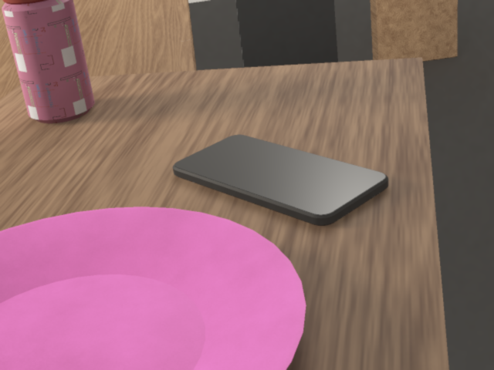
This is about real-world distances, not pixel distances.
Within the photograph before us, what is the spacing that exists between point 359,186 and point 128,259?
0.544 feet

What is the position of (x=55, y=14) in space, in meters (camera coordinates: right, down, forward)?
(-0.172, -0.154, 0.705)

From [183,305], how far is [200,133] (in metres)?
0.268

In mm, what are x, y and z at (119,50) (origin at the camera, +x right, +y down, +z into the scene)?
(-158, -166, 968)

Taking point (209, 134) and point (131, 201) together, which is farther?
point (209, 134)

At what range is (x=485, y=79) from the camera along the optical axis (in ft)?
10.241

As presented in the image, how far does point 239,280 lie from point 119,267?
0.281 ft

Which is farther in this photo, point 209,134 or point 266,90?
point 266,90

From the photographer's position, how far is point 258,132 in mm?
668

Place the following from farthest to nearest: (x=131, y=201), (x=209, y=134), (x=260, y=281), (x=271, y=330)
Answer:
(x=209, y=134)
(x=131, y=201)
(x=260, y=281)
(x=271, y=330)

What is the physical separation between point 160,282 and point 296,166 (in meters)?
0.162

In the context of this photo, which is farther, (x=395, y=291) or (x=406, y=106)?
(x=406, y=106)

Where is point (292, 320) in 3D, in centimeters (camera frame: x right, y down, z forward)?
(2.2, 6.7, 38.7)

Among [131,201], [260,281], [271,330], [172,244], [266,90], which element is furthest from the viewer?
[266,90]

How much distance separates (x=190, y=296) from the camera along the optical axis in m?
0.446

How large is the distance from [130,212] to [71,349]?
12.2 cm

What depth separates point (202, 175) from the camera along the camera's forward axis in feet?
1.914

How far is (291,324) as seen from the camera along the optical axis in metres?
0.384

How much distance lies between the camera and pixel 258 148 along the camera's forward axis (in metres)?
0.617

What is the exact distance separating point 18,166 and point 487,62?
9.674 ft

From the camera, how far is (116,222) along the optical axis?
0.509 m

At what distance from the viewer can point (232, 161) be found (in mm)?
600

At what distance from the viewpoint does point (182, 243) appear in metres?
0.484
